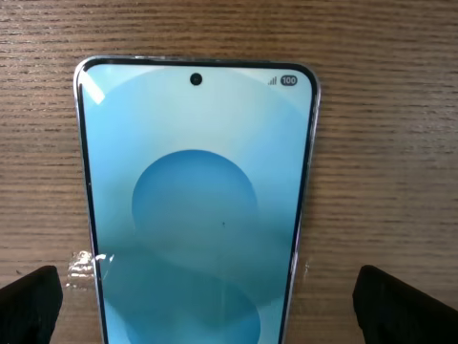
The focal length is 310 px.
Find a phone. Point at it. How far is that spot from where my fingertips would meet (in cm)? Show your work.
Where the fingertips would meet: at (207, 282), depth ~ 9.5 cm
Phone: at (197, 127), depth ~ 9.8 cm
Ahead = object depth - fingertip depth = 9.8 - 9.5 = 0.3 cm
Right of the fingertips ~ -0.3 cm
Down from the fingertips ~ -4.8 cm
Straight-line distance = sqrt(ahead**2 + right**2 + down**2) = sqrt(0.3**2 + (-0.3)**2 + (-4.8)**2) = 4.8 cm
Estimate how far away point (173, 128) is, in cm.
9.9
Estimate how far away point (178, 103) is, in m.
0.096
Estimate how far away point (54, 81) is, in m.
0.097
